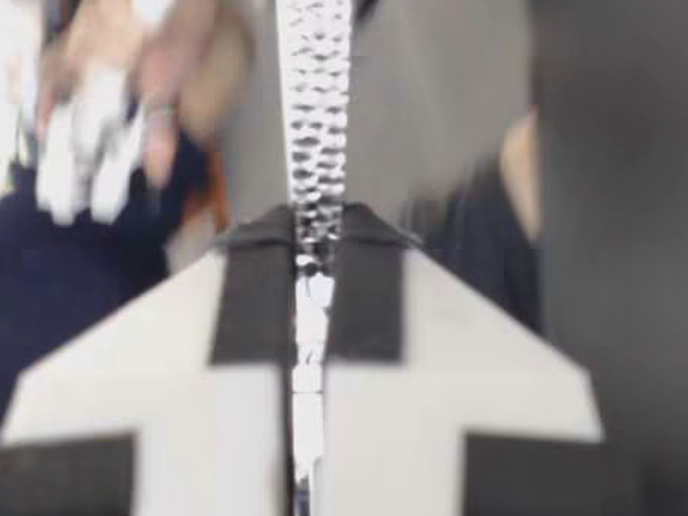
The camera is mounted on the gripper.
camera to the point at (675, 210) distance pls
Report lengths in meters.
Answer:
0.453 m
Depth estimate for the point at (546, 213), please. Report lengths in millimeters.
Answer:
548 mm
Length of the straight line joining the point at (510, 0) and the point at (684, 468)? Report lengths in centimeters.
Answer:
156.3 cm
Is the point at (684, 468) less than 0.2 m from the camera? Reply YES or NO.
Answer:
NO
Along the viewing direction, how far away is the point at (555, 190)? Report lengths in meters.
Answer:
0.543 m
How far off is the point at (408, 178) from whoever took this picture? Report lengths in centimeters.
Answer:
221.5 cm
